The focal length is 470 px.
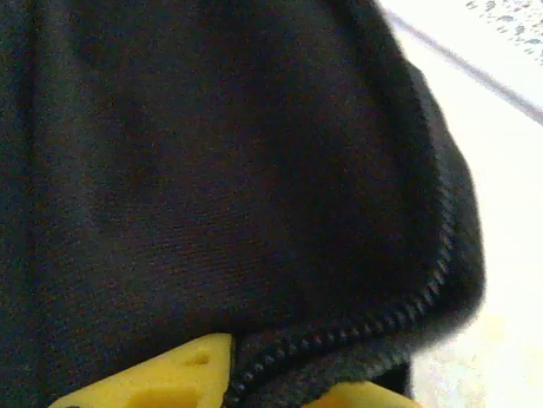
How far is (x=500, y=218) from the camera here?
501 mm

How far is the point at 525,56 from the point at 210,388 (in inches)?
23.34

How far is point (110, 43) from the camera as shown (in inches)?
4.25

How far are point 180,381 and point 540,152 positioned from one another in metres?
0.640

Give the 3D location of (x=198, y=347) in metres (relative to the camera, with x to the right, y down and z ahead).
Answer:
(-0.013, 0.026, 0.084)

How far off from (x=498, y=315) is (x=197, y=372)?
453mm

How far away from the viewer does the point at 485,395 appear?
419 mm

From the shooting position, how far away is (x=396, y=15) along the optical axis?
460 mm

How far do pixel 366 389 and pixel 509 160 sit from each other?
1.773 ft

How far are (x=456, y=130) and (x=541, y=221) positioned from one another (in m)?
0.179

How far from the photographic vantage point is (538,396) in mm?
477

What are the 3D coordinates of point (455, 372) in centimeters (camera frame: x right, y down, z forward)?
(15.1, 13.8, 39.7)

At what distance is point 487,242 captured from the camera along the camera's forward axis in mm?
473

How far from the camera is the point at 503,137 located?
54.4 cm

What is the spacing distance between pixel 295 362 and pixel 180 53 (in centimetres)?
7.8

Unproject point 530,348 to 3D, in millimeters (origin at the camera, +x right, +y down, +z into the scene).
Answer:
(258, 144, 486)

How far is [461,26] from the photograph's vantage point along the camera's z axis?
1.621ft

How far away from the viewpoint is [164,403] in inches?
2.84
